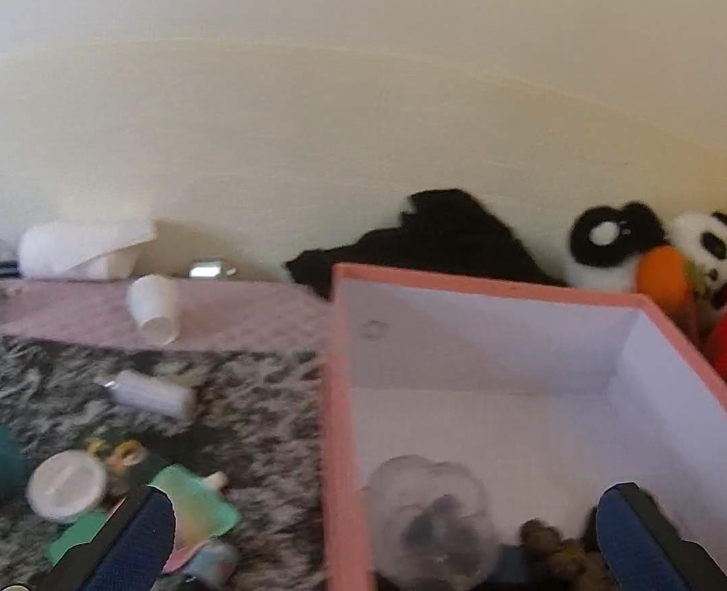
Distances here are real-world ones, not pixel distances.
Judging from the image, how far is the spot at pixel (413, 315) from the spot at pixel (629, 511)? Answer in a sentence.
The distance from the spot at pixel (413, 315) to the spot at pixel (629, 511) is 280 mm.

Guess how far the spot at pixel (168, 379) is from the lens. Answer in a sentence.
The z-distance from the camera to the spot at pixel (168, 379) is 371 mm.

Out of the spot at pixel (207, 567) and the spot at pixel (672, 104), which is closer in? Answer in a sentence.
In the depth comparison of the spot at pixel (207, 567) and the spot at pixel (672, 104), the closer one is the spot at pixel (207, 567).

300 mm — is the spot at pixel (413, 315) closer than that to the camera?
No.

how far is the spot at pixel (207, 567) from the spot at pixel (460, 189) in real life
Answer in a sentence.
The spot at pixel (460, 189) and the spot at pixel (207, 567) are 541 mm apart.

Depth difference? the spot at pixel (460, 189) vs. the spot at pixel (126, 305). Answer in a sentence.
The depth of the spot at pixel (460, 189) minus the depth of the spot at pixel (126, 305) comes out to 138 mm.

